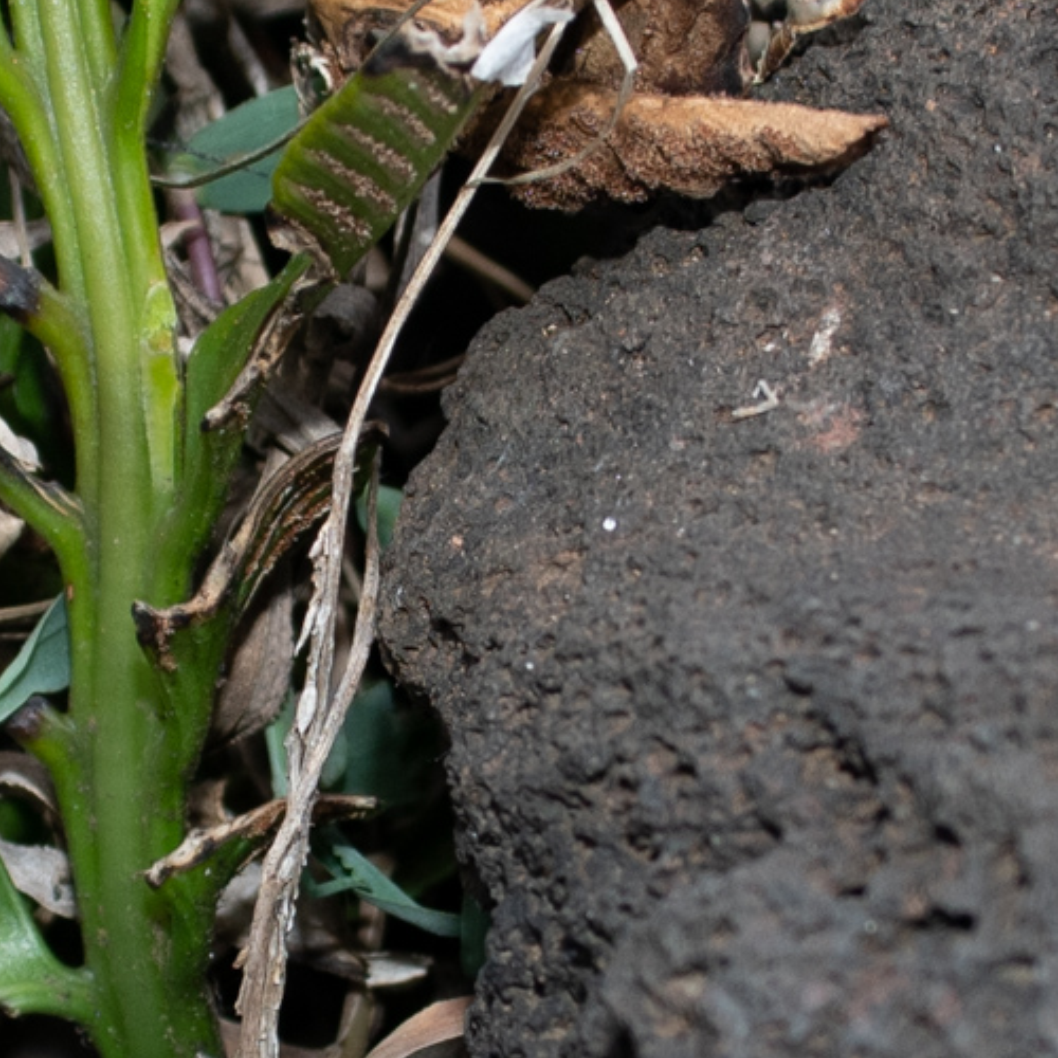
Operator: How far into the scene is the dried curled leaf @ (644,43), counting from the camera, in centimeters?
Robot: About 22.2 centimeters.
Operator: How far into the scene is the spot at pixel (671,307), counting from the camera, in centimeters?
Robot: About 21.8 centimeters.
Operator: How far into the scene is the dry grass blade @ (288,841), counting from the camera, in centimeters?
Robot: About 22.0 centimeters.
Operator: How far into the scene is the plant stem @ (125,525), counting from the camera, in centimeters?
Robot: About 23.1 centimeters.
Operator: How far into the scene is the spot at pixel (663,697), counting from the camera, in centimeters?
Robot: About 19.0 centimeters.
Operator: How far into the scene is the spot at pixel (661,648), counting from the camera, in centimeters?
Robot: About 19.2 centimeters.
